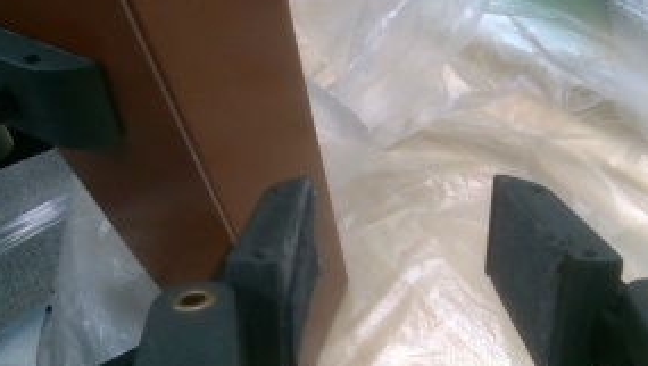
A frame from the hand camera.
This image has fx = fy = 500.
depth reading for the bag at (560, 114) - 262mm.
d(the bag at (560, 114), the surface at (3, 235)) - 1428mm.
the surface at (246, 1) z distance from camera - 124mm.
